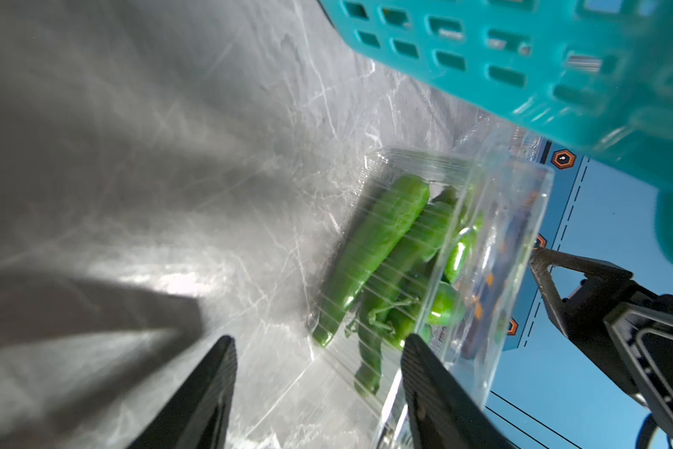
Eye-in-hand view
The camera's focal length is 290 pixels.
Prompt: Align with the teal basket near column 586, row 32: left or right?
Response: right

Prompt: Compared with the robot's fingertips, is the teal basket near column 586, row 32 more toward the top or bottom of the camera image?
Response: top

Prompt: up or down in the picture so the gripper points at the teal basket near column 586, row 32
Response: up

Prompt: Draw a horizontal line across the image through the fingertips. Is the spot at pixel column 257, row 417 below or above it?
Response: below

